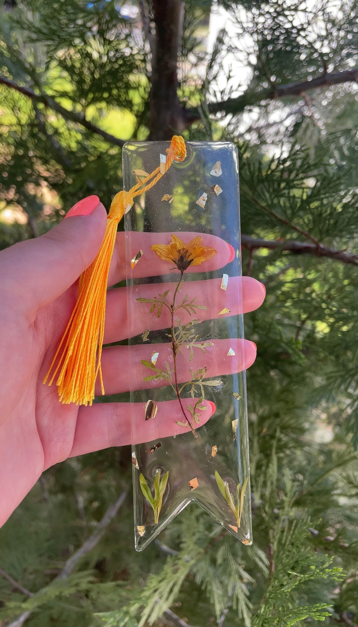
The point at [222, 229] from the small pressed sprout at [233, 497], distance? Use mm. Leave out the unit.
94
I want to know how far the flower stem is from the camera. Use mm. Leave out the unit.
180
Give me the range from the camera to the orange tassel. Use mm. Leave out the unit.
171
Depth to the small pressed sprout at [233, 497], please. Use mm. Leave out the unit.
175
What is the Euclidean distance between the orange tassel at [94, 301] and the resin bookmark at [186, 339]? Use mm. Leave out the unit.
35
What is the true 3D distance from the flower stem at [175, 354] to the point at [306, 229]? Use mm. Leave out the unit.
67
